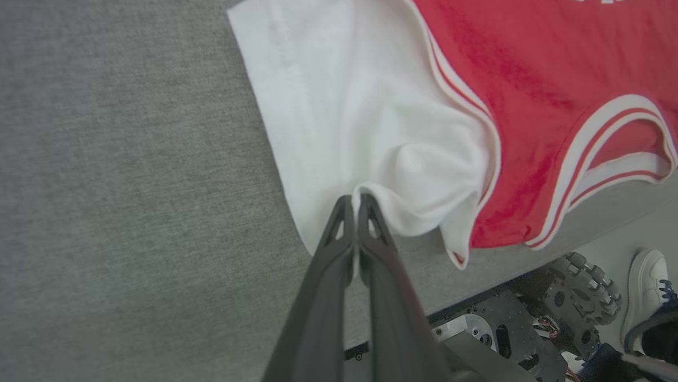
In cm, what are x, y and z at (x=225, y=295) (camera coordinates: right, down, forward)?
(-4.8, 4.5, 11.9)

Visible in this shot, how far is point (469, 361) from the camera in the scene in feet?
1.051

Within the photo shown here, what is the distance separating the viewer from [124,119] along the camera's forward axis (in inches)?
3.87

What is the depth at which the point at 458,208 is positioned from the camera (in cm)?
12.4

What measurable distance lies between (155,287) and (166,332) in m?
0.021

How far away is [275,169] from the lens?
11.8 cm

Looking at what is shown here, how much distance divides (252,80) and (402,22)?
6.7 centimetres

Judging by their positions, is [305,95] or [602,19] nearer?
[305,95]

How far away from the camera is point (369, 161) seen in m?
0.117

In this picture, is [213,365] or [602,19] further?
[602,19]

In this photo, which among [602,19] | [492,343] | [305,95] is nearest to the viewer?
[305,95]

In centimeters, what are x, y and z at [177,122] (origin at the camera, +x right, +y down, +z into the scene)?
(-6.1, -2.6, 10.3)

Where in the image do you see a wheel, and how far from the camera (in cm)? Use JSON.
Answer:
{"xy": [584, 284], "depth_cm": 37.5}

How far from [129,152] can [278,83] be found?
0.060 m

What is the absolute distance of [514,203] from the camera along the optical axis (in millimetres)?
150

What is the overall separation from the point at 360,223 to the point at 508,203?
10.7cm

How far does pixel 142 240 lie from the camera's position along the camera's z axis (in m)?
0.106

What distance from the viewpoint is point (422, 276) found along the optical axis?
14.9 cm
